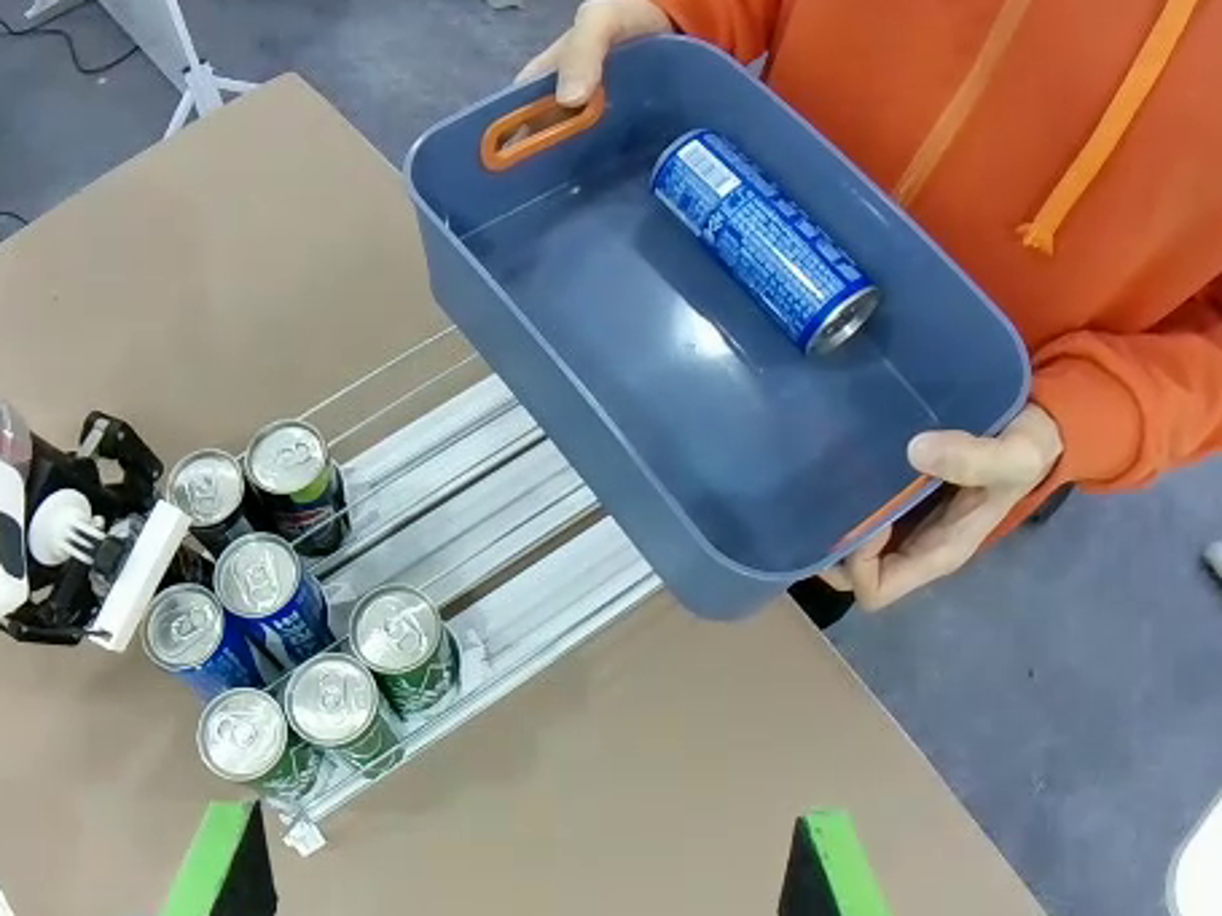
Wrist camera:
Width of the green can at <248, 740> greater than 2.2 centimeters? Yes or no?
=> Yes
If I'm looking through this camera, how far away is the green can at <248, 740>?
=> 51.1 centimeters
